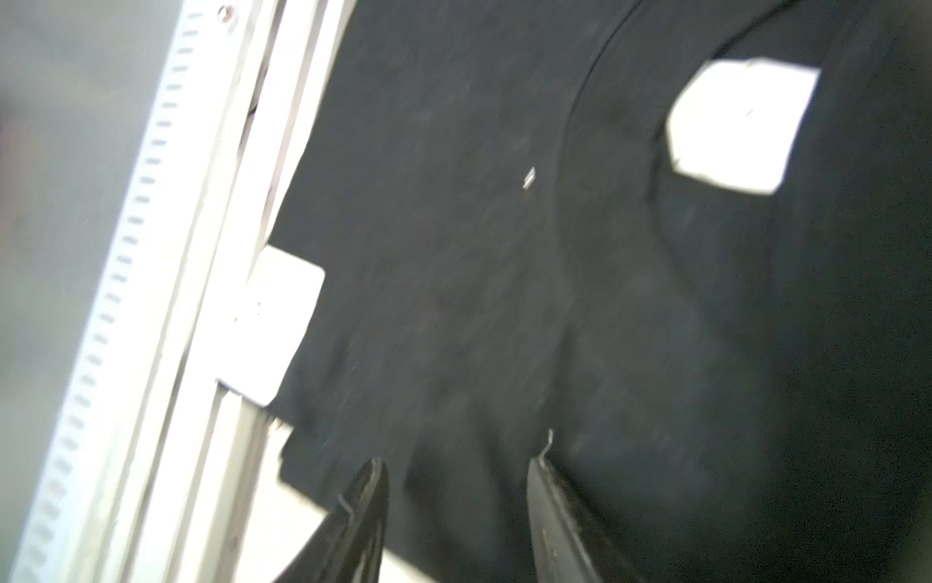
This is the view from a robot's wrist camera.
what correction lines the end effector up with the cloth at (677, 320)? horizontal and vertical
Tell me briefly. Answer: Translate 5.9 centimetres to the right and 4.1 centimetres up.
What's the forward offset of the cloth at (677, 320) from the fingertips along the tool axis? Tell me briefly. Answer: About 1.4 centimetres along the axis.
